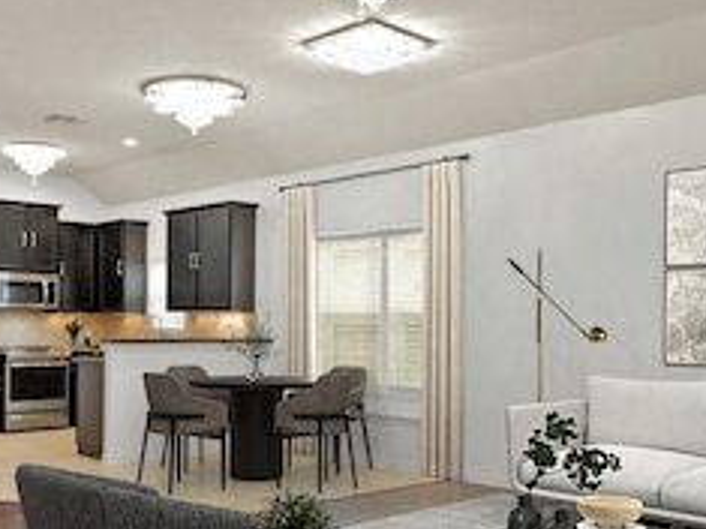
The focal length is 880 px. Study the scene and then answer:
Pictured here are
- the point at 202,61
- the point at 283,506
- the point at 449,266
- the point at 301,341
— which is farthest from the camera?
the point at 301,341

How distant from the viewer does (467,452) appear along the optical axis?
24.6ft

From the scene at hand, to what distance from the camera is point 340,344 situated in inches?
347

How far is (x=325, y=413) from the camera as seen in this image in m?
7.37

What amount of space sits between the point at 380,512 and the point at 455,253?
2.42 m

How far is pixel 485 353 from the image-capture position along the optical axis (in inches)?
292

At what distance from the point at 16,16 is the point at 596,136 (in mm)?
4154

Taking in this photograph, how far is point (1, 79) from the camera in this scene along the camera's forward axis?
693cm

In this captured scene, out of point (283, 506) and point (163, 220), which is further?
point (163, 220)

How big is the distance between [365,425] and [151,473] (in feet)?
6.53

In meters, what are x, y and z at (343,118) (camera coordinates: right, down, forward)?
(-0.09, -1.26, 7.92)

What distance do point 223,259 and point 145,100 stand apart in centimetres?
249

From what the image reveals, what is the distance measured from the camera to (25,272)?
10791mm

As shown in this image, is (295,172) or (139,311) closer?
(295,172)

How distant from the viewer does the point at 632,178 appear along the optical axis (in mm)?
6576

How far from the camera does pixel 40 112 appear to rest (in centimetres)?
804

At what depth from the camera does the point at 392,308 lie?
8353mm

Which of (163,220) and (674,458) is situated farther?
(163,220)

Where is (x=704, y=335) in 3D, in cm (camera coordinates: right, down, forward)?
(241, 50, 608)

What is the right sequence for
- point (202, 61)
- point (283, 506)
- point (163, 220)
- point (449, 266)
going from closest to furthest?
point (283, 506) < point (202, 61) < point (449, 266) < point (163, 220)

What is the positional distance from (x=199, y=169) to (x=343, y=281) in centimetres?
235

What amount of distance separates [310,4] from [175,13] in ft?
2.74

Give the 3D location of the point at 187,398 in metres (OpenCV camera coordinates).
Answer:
(-1.37, 1.12, 7.15)
